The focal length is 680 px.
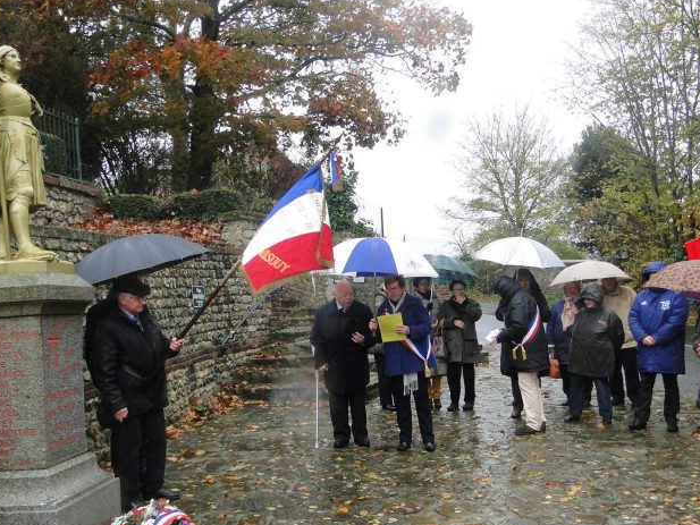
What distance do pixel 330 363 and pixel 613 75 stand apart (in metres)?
13.5

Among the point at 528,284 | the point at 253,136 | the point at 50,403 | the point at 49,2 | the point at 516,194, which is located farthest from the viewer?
the point at 516,194

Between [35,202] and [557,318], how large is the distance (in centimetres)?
701

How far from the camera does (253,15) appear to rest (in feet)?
59.1

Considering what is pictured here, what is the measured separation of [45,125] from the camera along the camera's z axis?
44.5 ft

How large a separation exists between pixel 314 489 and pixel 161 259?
8.43 feet

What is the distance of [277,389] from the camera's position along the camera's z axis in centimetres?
1142

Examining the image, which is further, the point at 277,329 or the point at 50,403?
the point at 277,329

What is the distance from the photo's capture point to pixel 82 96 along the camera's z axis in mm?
18851

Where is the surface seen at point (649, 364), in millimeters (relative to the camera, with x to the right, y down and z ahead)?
(3502, 1194, 7977)

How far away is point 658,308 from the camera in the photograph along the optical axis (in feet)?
26.5

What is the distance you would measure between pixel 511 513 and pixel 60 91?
685 inches

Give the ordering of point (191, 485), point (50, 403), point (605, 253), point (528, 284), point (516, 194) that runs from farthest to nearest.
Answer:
point (516, 194), point (605, 253), point (528, 284), point (191, 485), point (50, 403)

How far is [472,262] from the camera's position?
3801 cm

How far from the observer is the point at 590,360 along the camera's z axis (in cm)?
840

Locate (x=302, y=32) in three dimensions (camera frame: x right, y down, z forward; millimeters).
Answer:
(-1225, -5921, 17463)

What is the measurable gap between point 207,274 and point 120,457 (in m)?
6.30

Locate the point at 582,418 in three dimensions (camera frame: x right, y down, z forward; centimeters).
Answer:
(307, 207, 902)

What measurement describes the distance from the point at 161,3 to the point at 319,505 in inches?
518

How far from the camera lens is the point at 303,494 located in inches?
238

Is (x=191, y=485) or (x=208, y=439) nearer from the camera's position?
(x=191, y=485)

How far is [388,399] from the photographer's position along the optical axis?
10.2 meters
